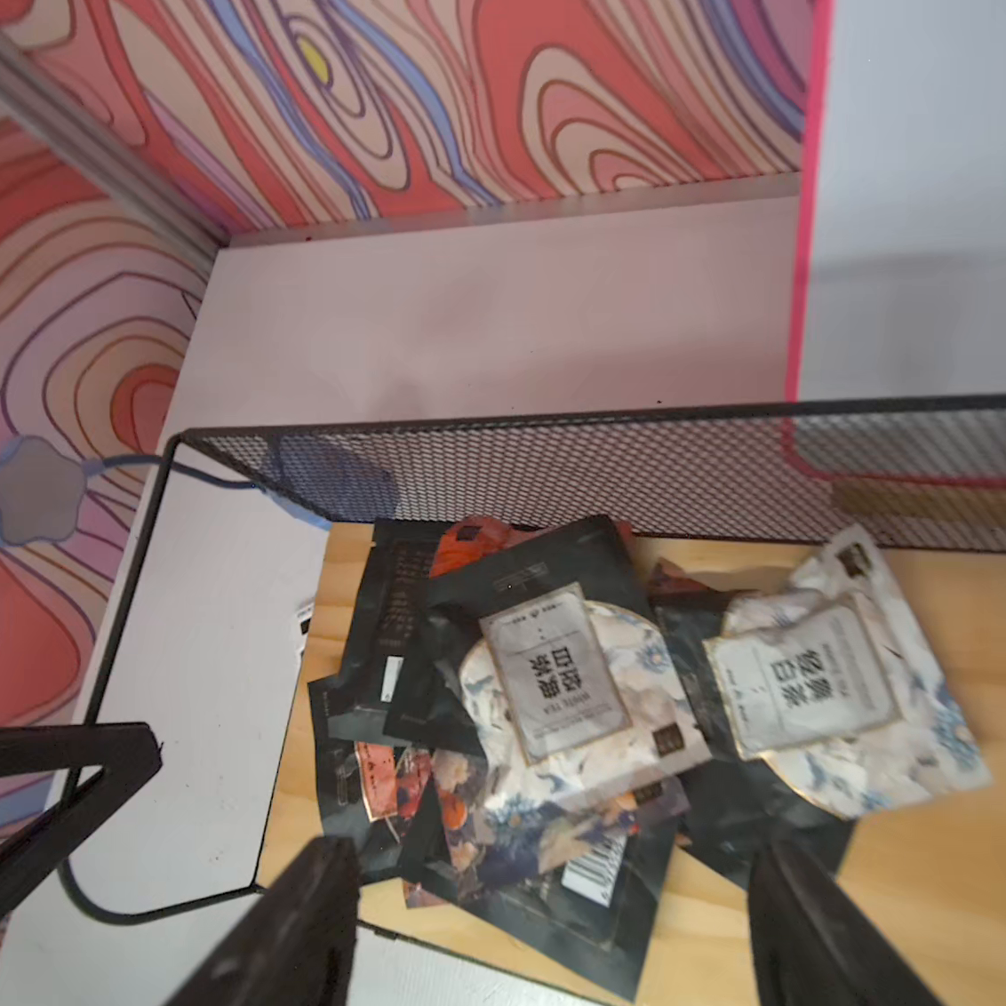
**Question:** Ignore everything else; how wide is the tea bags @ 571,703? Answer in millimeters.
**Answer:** 72 millimeters

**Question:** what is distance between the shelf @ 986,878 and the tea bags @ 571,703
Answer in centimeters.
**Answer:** 13.2 centimeters

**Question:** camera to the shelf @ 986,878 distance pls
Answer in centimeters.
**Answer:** 17.6 centimeters

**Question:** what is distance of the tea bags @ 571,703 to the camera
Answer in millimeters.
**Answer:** 200 millimeters

